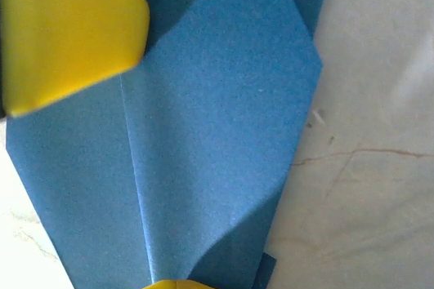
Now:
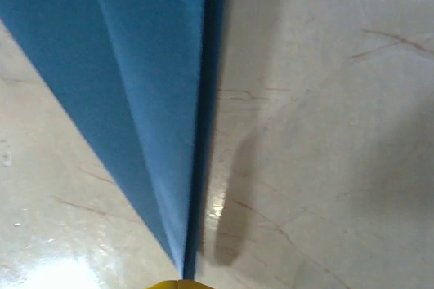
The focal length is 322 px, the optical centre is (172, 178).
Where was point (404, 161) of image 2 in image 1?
out of view
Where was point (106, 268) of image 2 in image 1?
out of view
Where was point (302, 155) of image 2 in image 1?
out of view
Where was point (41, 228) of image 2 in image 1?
out of view
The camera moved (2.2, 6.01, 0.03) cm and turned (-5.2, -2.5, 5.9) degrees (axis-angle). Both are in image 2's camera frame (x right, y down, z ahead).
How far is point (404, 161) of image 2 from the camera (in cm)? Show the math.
Match in image 1: out of view, so can't triangulate
Depth: about 6.9 cm
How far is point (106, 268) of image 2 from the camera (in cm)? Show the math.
Match in image 1: out of view, so can't triangulate
Depth: about 13.4 cm
